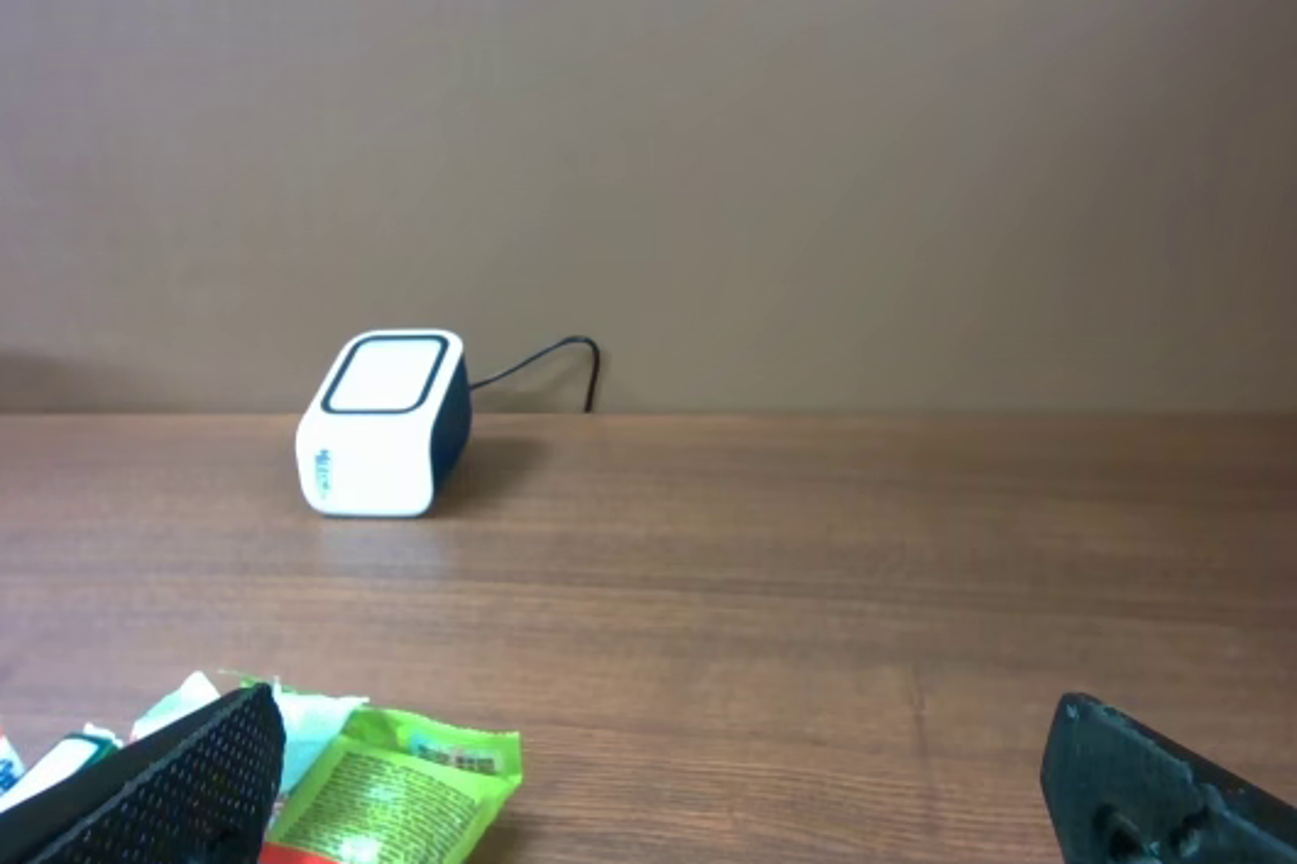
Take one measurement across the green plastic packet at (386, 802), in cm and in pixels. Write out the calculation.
Physical size ≈ 6.5 cm
Edges: (297, 787), (490, 820)
Size in the image = √((490 − 297)² + (820 − 787)²) = 196 px
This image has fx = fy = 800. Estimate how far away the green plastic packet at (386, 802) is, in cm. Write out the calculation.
Distance from the camera = focal length × physical size / size in the image = 800 × 6.5 / 196 = 26.5 cm
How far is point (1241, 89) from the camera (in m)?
0.497
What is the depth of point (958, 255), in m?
0.561
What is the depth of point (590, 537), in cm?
47.6
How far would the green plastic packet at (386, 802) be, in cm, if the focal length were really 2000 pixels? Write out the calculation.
Distance from the camera = focal length × physical size / size in the image = 2000 × 6.5 / 196 = 66.3 cm
